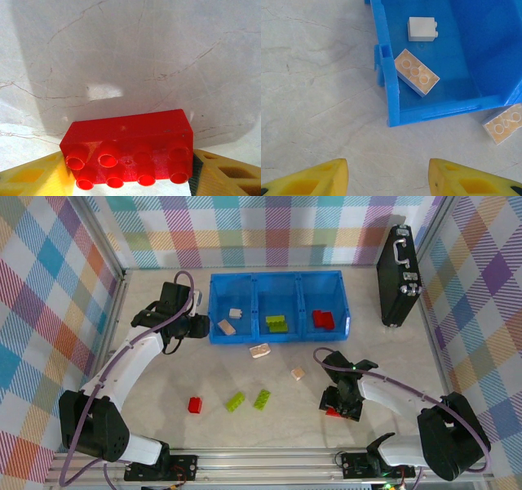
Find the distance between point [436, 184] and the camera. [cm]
8.0
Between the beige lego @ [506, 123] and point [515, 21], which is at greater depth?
beige lego @ [506, 123]
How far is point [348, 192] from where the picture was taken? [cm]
24.5
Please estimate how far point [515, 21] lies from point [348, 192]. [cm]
27.9
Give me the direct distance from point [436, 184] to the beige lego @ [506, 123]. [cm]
22.6
